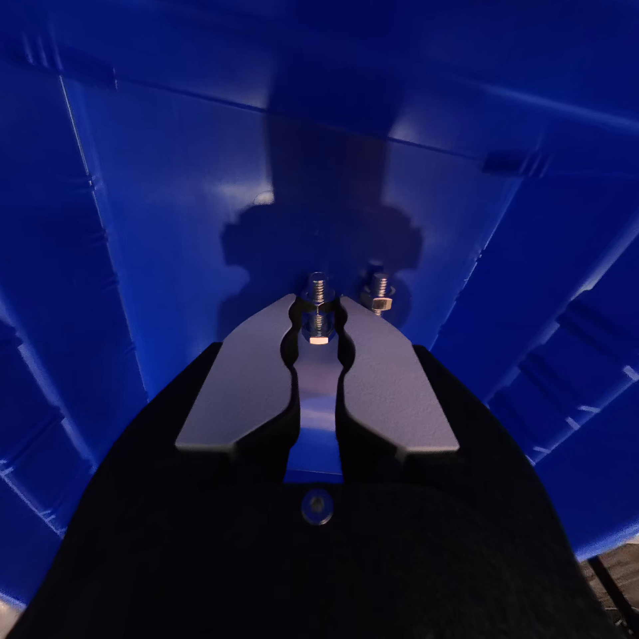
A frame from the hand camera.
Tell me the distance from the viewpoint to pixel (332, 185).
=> Close to 0.116 metres.
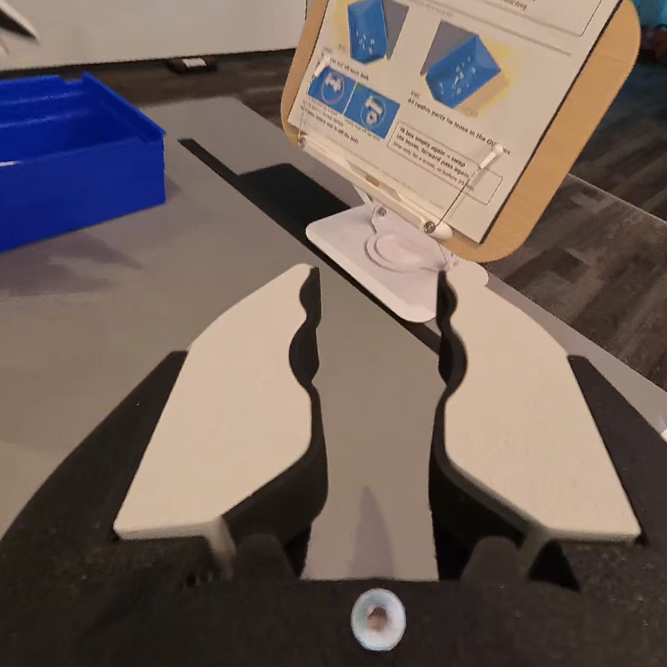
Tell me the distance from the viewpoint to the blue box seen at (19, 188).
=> Close to 0.497 metres.
